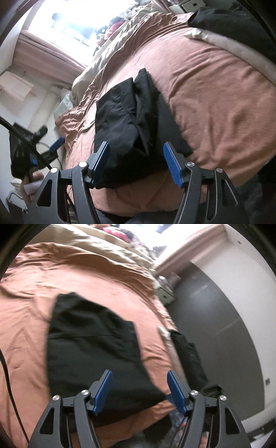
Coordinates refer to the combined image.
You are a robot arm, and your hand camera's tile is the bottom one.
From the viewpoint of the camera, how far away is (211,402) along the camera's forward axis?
2.53 inches

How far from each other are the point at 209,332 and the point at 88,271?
151.7cm

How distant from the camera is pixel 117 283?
0.581m

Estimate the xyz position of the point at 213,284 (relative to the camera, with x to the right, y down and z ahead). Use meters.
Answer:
(1.122, -0.880, 1.110)

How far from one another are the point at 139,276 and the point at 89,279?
0.402 meters

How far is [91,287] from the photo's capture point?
1.370 ft

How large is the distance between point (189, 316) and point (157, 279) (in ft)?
2.468

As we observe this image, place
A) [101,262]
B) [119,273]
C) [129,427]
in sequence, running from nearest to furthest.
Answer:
[129,427], [101,262], [119,273]

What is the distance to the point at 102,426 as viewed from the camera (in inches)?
7.40

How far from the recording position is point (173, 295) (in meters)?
1.543

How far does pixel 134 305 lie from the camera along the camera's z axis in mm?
572

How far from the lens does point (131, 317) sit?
495 millimetres

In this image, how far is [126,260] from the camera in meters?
0.700

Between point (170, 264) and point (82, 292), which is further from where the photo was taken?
point (170, 264)

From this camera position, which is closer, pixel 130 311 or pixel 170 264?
pixel 130 311

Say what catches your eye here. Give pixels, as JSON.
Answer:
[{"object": "beige duvet", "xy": [96, 243]}, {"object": "rust-brown bedspread", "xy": [31, 307]}, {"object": "black garment", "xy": [89, 341]}]

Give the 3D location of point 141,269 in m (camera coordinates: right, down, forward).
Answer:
(0.020, -0.632, 0.754)

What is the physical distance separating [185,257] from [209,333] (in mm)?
1266
